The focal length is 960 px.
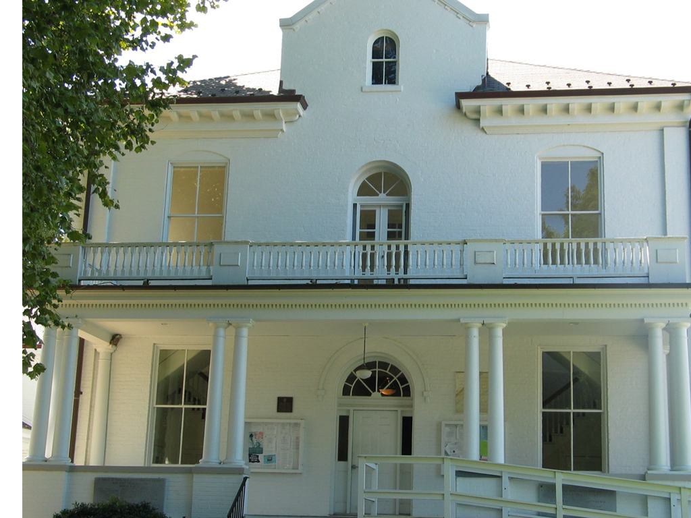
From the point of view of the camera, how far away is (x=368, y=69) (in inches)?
784

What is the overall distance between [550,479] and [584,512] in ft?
2.17

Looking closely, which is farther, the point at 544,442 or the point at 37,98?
the point at 544,442

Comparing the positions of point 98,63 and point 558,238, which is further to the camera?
point 558,238

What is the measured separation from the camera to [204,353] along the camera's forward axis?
62.7 ft

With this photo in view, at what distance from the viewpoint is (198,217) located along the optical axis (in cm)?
1942

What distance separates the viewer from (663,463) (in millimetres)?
15353

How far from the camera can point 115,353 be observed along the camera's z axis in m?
19.1

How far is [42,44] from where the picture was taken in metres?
13.0

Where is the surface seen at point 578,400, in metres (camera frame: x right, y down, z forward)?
(4.33, 2.63, 17.74)

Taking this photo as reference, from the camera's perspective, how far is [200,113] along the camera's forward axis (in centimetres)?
1942

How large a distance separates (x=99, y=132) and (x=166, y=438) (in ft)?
22.4

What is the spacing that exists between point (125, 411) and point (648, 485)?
33.4 ft

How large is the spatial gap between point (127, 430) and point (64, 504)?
252cm

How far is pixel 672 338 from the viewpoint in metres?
15.8

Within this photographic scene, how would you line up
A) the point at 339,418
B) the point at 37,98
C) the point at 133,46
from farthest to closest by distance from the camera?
the point at 339,418 > the point at 133,46 > the point at 37,98

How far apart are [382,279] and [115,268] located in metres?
4.79

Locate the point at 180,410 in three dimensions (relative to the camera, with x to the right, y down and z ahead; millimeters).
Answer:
(-3199, 2940, 18854)

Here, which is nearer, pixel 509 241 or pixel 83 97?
pixel 83 97

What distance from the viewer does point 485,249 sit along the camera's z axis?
16.5 metres

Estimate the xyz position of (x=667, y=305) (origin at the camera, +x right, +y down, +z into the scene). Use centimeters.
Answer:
(529, 76, 1565)

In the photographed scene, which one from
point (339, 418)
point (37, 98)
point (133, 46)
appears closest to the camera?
point (37, 98)

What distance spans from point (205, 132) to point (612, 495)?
1049cm
